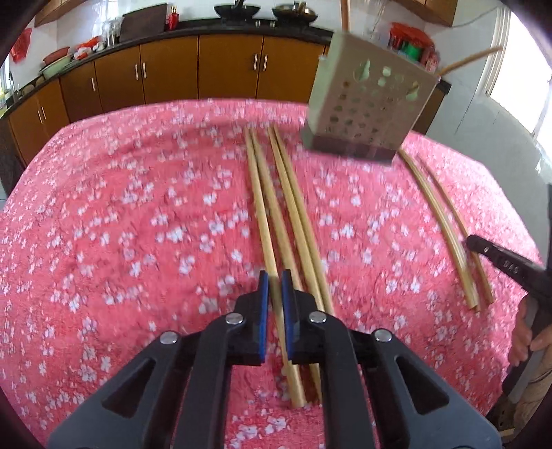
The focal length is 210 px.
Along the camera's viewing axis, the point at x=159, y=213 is 15.0 centimetres out.
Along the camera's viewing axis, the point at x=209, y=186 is 17.5 centimetres out.
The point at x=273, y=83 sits 113.9 centimetres from the camera.
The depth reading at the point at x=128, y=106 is 103.4 centimetres.
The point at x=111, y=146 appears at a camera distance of 19.4 centimetres.
